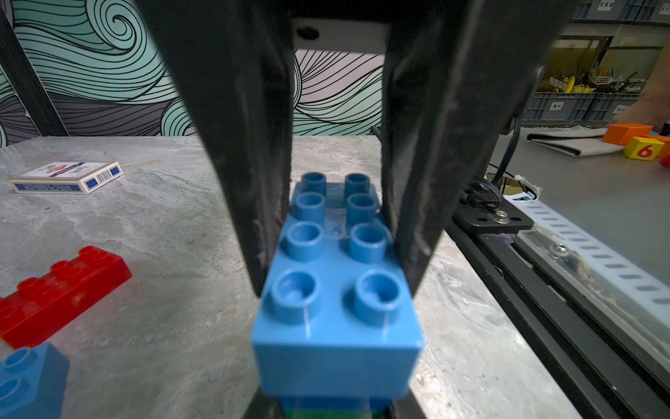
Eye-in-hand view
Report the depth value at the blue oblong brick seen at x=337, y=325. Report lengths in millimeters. 48 millimetres
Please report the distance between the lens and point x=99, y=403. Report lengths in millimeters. 111 millimetres
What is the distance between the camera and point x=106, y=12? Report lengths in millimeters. 436 millimetres
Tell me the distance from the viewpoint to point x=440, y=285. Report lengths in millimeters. 164 millimetres
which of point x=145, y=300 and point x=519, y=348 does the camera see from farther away point x=145, y=300
